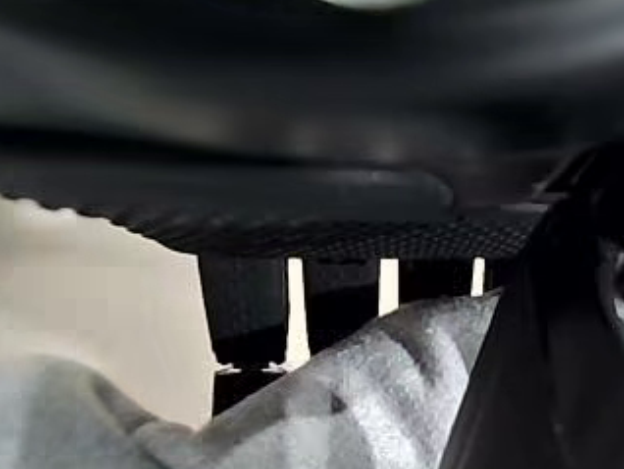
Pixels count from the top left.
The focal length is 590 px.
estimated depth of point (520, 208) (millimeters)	78
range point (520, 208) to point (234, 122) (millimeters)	41
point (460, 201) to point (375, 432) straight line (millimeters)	42
